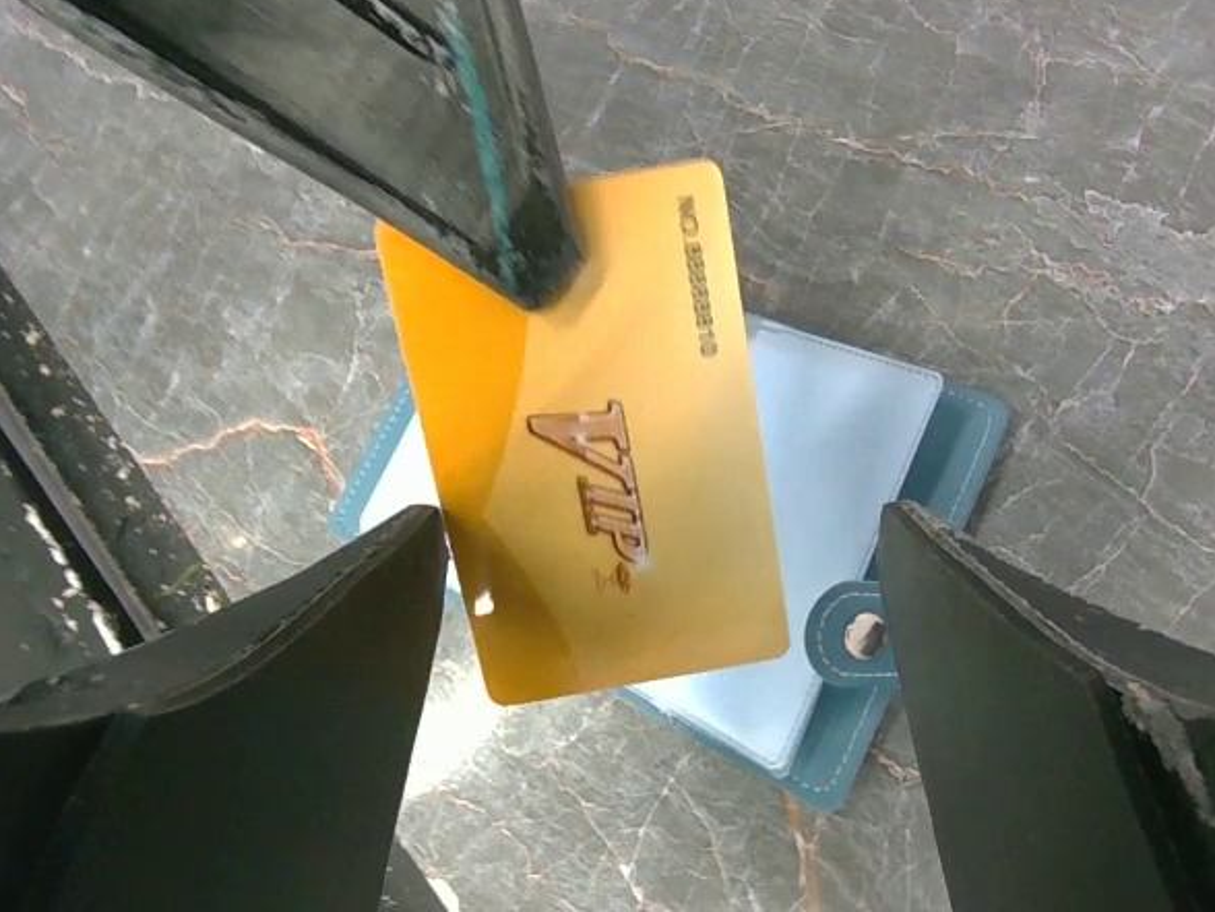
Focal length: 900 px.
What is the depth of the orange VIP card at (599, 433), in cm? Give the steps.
Real size ≈ 5.2 cm
Edges: (432, 463), (754, 406)
Size in the image = √((754 − 432)² + (463 − 406)²) = 327 px
Depth = focal length × real size / size in the image = 900 × 5.2 / 327 = 14.3 cm
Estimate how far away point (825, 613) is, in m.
0.195
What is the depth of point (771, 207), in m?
0.252
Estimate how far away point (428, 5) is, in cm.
12.1
